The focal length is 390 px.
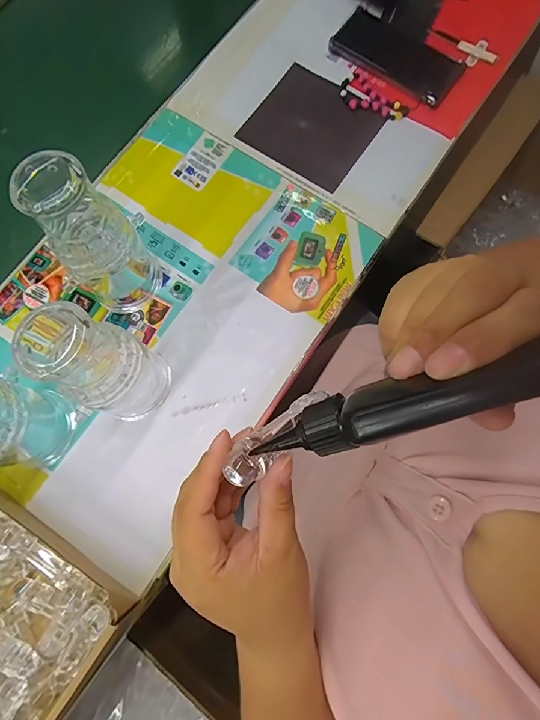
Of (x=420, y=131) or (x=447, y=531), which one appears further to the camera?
(x=420, y=131)

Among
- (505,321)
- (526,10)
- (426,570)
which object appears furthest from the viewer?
(526,10)

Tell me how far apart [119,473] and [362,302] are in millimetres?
440

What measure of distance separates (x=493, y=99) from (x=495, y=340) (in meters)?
0.769

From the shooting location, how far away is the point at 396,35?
20.43 inches

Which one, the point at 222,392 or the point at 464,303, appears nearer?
the point at 464,303

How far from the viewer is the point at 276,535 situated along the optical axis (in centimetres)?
20.8

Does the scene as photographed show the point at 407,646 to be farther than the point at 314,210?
No

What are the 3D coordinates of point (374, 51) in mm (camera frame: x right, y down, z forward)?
(139, -408, 517)

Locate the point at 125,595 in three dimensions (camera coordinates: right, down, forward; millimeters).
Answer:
(-130, 214, 354)

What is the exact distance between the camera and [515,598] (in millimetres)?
207

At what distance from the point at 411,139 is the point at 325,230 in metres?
0.169

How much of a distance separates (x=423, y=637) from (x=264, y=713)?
0.116 metres

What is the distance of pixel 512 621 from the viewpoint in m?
0.202

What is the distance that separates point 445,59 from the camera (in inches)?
19.87

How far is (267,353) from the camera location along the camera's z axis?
0.432 meters

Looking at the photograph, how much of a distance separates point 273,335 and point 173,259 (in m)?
0.148

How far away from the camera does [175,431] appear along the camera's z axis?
16.14 inches

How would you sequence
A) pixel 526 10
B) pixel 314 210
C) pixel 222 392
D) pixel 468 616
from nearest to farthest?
pixel 468 616 → pixel 222 392 → pixel 314 210 → pixel 526 10

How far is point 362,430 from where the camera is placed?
15.6cm

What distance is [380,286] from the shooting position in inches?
27.17

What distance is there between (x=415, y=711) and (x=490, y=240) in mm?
812

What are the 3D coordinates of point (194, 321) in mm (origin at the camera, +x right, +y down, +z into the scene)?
(-85, -43, 440)
